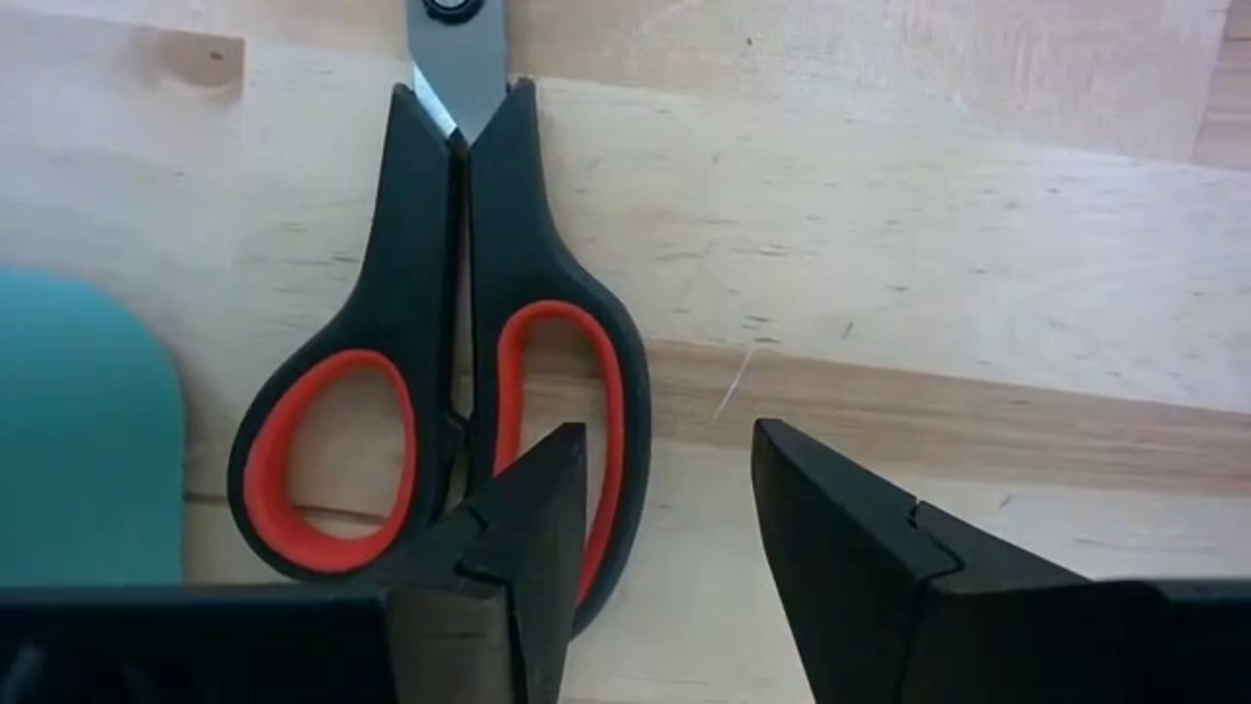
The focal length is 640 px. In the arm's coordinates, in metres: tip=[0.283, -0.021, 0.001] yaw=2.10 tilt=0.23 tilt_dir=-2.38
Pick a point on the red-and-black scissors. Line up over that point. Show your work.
Red-and-black scissors: pixel (440, 362)
Going straight down, the gripper lands at: (681, 434)
Gap right in the image ≈ -0.042 m
Gap up in the image ≈ 0.015 m
Image right, in the arm's axes = (cos(yaw), sin(yaw)) = (cos(2.10), sin(2.10)) = (-0.505, 0.863)
Image up, in the arm's axes = (-sin(yaw), cos(yaw)) = (-0.863, -0.505)
Move = gap right × image right + gap up × image up = -0.042 × (-0.505, 0.863) + 0.015 × (-0.863, -0.505) = (0.008, -0.044) m
Goal = tip + move = (0.283, -0.021) + (0.008, -0.044) = (0.291, -0.065) m
Distance to move = √(0.008² + (-0.044)²) = 0.045 m
Lined up before the move (within 0.02 m)? 0.045 ≥ 0.02, so no
